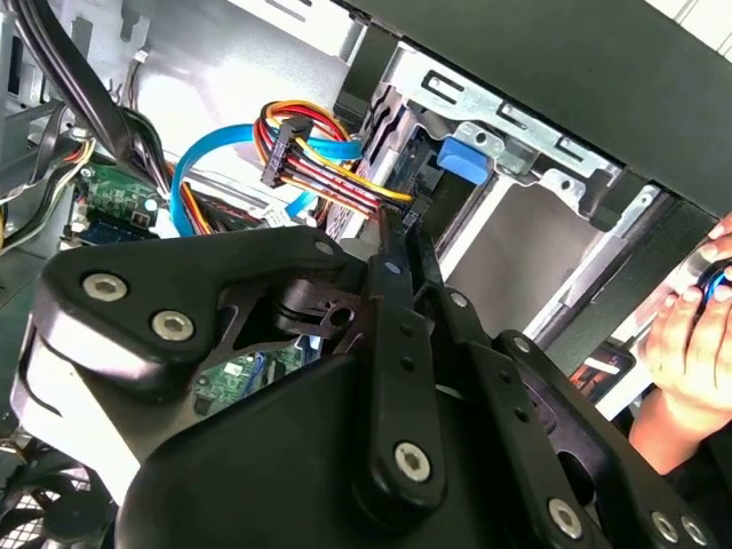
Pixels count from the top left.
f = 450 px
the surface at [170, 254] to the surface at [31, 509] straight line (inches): 14.1
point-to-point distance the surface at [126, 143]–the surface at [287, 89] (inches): 4.6
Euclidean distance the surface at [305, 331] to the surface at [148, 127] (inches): 6.8
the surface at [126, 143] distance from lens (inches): 7.8
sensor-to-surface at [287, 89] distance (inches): 11.1
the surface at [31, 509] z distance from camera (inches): 12.7
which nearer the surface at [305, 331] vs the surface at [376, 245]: surface at [305, 331]
